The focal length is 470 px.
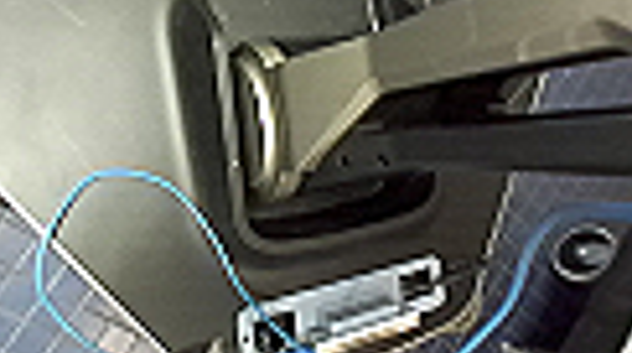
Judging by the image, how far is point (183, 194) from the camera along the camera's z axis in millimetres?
366

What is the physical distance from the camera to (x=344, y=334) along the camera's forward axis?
40.5 cm

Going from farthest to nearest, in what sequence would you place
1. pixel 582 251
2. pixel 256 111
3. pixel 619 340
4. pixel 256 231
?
pixel 582 251, pixel 619 340, pixel 256 231, pixel 256 111

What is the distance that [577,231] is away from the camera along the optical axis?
1.104 meters

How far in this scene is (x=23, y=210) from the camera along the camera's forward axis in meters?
0.314

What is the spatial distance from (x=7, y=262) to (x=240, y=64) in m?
0.479

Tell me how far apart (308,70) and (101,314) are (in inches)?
21.31

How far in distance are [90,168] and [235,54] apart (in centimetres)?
14.0

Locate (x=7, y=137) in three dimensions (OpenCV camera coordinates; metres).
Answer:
(-0.220, -0.028, 0.311)

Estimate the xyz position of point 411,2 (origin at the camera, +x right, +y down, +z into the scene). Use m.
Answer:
(0.094, -0.173, 0.478)

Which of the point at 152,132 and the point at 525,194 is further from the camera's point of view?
the point at 525,194

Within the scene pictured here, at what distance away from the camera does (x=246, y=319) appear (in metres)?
0.392

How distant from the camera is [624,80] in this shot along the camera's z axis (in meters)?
1.159

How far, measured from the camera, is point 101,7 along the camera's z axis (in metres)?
0.342

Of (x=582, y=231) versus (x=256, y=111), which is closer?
(x=256, y=111)

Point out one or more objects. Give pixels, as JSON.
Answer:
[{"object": "blue cable", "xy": [116, 173]}]

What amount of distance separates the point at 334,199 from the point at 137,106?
0.211 metres

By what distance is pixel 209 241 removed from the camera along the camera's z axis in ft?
1.241
